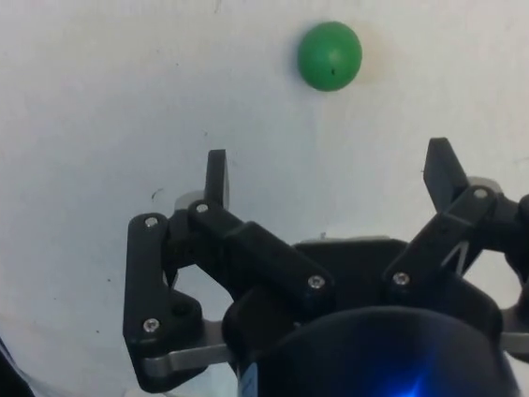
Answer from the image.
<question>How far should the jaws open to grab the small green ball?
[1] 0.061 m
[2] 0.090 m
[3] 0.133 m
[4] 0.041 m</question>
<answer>[4]</answer>
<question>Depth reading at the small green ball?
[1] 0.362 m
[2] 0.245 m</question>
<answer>[1]</answer>
